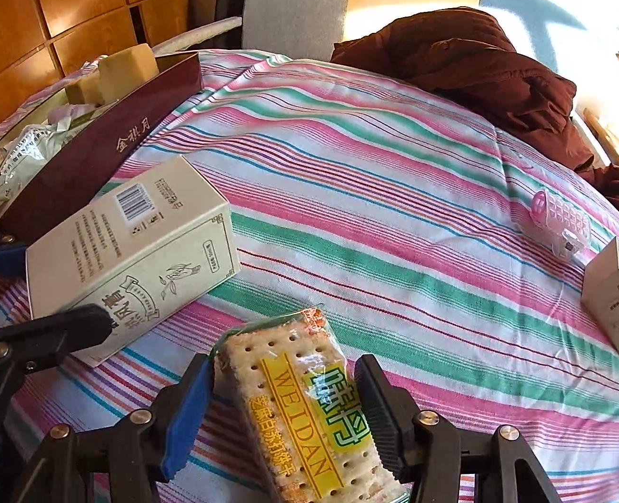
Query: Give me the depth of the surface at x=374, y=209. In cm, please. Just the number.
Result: 19.3
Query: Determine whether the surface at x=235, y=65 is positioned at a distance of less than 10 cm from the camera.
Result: no
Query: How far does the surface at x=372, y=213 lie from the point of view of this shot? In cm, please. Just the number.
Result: 19.1
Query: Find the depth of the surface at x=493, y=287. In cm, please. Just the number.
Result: 16.5
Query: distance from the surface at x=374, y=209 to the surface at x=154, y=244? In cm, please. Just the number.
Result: 14.0
